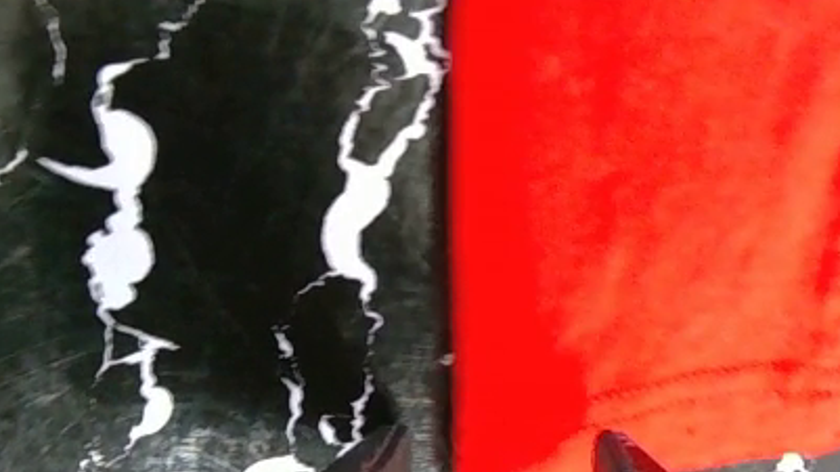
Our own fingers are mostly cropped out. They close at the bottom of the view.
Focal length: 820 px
From the fingertips, the distance to the red cloth @ x=811, y=112 comes to 8.5 cm.
